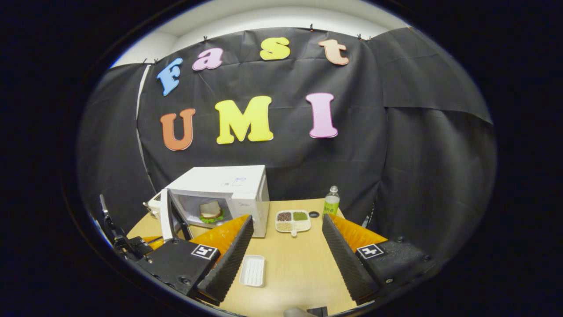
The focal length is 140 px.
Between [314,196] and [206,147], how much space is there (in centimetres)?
80.1

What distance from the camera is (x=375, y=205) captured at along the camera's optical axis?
0.886 metres

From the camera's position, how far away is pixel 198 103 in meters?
0.707

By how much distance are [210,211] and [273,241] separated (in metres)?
0.331

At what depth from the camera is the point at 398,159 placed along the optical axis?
0.650 meters

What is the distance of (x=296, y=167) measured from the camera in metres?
0.857

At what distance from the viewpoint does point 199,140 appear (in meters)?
0.780

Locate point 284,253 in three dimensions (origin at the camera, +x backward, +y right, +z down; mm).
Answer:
(-409, 2, 379)

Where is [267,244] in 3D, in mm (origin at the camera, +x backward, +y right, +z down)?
(-461, -63, 366)

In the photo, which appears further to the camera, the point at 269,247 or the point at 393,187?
the point at 393,187

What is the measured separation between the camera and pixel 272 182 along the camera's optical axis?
0.884m

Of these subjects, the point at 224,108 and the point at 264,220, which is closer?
the point at 264,220

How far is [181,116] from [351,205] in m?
1.414

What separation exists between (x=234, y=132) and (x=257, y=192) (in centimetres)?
51.8

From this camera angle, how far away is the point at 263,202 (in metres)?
0.542

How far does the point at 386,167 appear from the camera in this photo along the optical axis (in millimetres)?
774

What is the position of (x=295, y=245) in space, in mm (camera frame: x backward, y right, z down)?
(-447, 46, 365)

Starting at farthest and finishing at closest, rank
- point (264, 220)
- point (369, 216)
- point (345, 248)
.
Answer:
point (369, 216) → point (264, 220) → point (345, 248)

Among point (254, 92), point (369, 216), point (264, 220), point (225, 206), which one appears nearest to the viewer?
point (264, 220)

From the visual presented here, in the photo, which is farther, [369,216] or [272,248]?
[369,216]

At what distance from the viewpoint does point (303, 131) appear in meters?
0.798

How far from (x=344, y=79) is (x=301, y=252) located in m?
1.046

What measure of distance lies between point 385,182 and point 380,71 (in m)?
0.890
